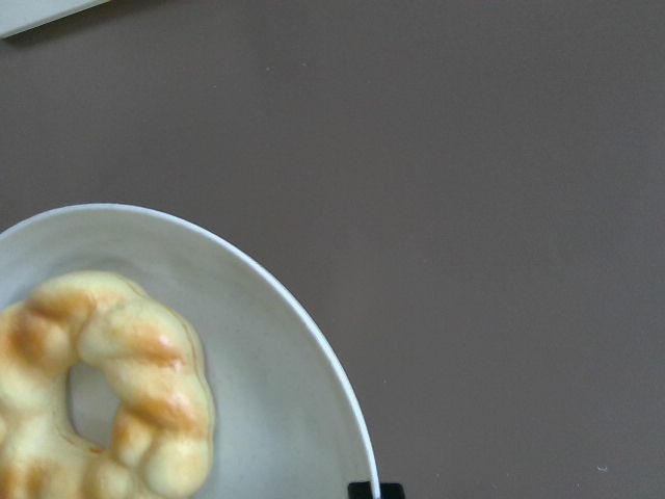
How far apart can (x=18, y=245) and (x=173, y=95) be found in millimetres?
189

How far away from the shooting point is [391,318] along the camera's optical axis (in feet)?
1.019

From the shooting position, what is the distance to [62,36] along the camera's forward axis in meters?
0.370

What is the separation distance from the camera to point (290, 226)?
32.7cm

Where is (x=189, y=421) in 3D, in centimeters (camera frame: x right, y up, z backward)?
(-5.4, -6.5, -17.9)

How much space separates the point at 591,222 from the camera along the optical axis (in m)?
0.275

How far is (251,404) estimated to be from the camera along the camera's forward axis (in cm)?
19.7

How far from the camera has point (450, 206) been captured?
0.975ft

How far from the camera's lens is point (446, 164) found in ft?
0.972

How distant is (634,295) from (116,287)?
0.878ft

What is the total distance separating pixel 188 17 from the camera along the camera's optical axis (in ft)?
1.109

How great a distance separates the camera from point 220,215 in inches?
13.42

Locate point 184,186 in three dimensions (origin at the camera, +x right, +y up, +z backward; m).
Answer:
(-0.108, 0.044, -0.348)

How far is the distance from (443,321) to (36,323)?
0.218 m

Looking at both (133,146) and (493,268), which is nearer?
(493,268)

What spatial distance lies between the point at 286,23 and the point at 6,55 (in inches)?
9.59

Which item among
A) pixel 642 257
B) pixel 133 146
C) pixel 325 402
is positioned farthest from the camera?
pixel 133 146

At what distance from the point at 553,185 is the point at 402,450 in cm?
19.0

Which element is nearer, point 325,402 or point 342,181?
point 325,402

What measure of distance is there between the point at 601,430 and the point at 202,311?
0.238 m

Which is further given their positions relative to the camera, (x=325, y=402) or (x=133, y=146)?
(x=133, y=146)

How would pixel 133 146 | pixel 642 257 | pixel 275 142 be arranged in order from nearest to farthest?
pixel 642 257 → pixel 275 142 → pixel 133 146

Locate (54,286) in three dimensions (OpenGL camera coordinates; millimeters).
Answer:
(-109, -15, -187)
